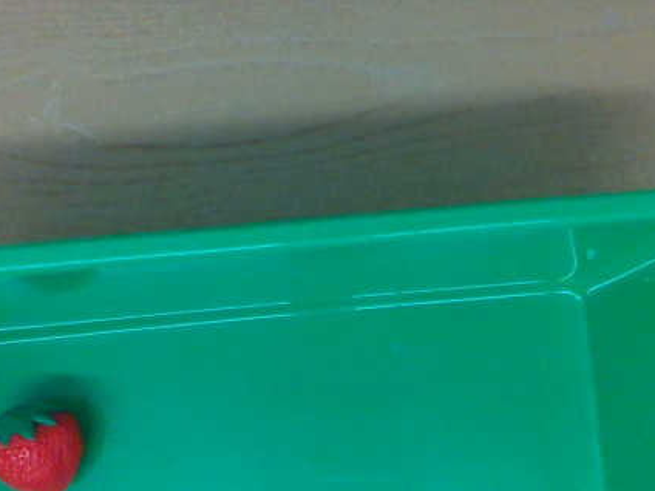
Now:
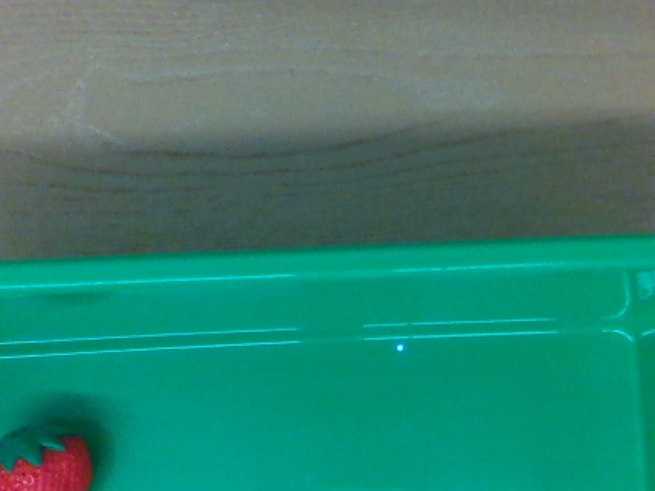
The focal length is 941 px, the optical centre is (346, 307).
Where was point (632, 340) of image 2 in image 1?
[580, 298]
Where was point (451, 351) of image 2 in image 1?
[414, 318]
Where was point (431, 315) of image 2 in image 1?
[393, 285]
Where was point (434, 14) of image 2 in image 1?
[384, 5]
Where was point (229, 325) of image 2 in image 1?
[206, 303]
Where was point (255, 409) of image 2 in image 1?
[234, 381]
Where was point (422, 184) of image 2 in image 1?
[380, 164]
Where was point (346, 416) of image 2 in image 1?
[319, 383]
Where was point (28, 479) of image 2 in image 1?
[23, 452]
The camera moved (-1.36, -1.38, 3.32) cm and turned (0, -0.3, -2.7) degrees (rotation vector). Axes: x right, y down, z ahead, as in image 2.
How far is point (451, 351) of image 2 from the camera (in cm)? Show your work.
Same point in image 1: (414, 318)
Lens distortion: small
Without the rotation = (414, 318) rotated by (0, 0.3, 2.7) degrees = (418, 321)
Parallax in x = 418 - 451 = -33 px
Pixels from centre = 418 - 346 = 72 px
Depth = (focal length * move right - pixels from centre * move ahead) / parallax = (941 * (-1.36) - 72 * 3.32) / (-33) = (-1279.76 - 239.04) / (-33) = -1518.8 / (-33) = 46.0 cm
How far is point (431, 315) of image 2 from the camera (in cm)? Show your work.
Same point in image 1: (393, 285)
Lens distortion: small
Without the rotation = (393, 285) rotated by (0, 0.3, 2.7) degrees = (399, 287)
Parallax in x = 399 - 431 = -32 px
Pixels from centre = 399 - 346 = 53 px
Depth = (focal length * move right - pixels from centre * move ahead) / parallax = (941 * (-1.36) - 53 * 3.32) / (-32) = (-1279.76 - 175.96) / (-32) = -1455.72 / (-32) = 45.5 cm
